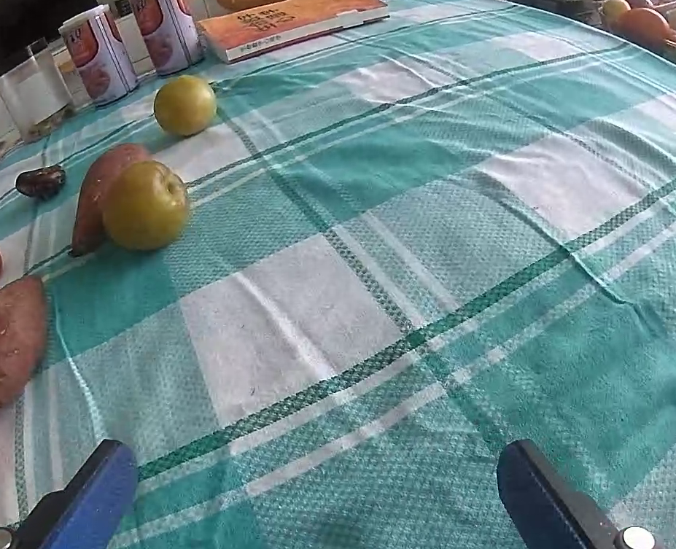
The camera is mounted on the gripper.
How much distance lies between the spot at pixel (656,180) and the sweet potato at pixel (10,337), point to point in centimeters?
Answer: 35.4
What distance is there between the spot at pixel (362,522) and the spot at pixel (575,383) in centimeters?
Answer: 8.8
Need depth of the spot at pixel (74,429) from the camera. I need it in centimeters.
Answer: 15.8
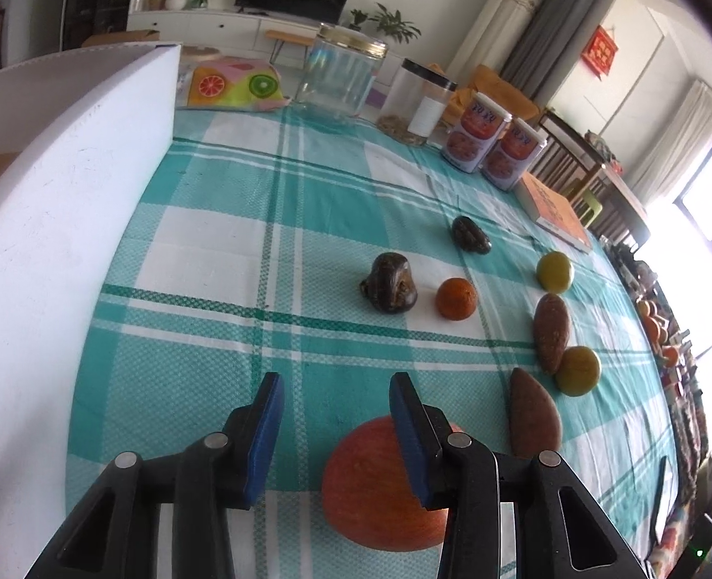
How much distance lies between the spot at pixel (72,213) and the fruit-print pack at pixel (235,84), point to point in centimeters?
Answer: 27.8
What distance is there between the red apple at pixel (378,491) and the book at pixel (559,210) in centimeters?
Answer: 60.3
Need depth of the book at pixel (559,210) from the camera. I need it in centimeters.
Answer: 49.7
